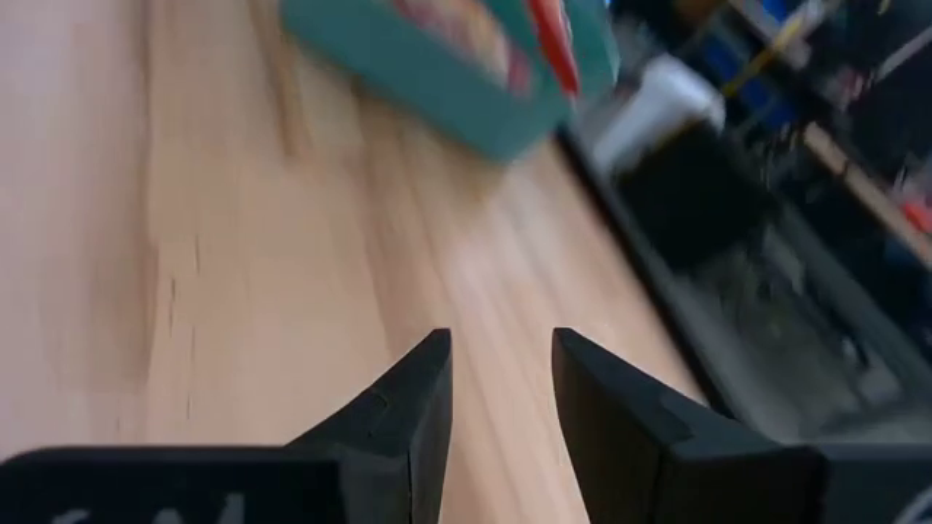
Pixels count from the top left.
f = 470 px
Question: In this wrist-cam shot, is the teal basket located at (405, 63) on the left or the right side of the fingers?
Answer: left

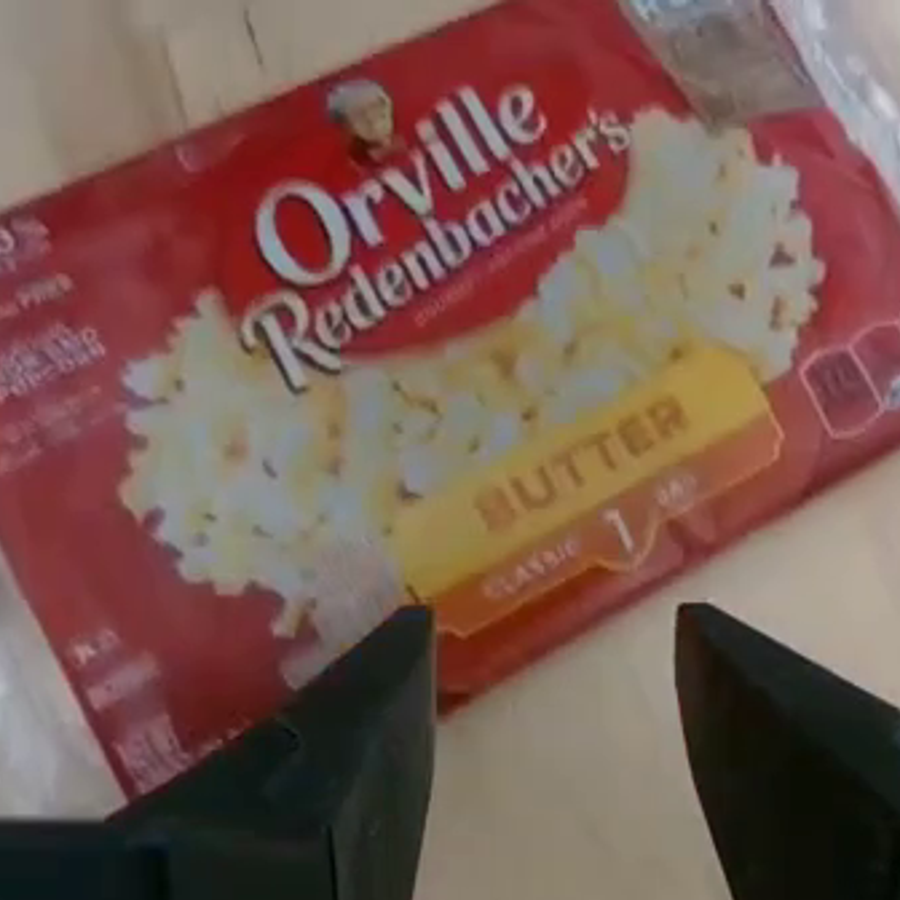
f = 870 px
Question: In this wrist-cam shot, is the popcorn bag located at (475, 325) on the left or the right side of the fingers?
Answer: left

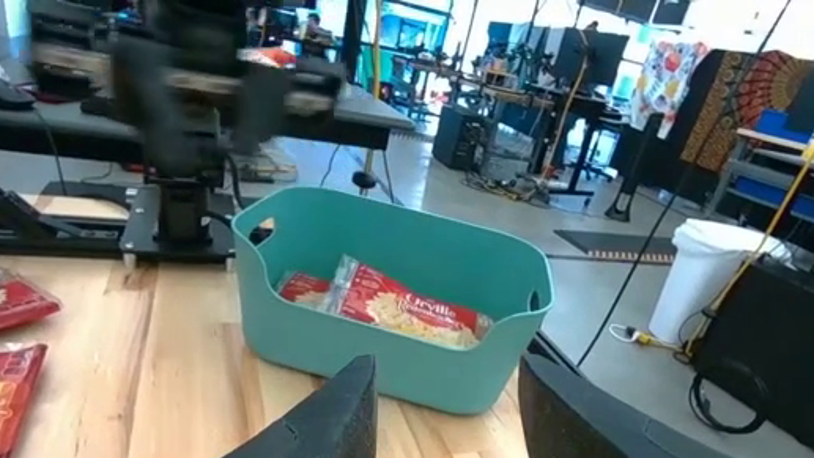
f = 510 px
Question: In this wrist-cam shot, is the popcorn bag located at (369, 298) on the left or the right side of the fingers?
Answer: left

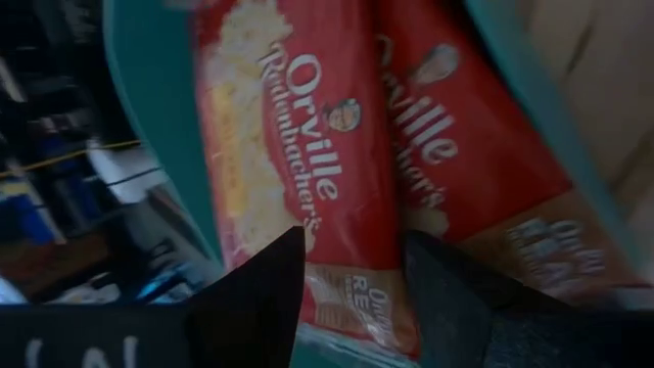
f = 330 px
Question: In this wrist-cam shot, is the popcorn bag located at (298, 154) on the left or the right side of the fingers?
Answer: left

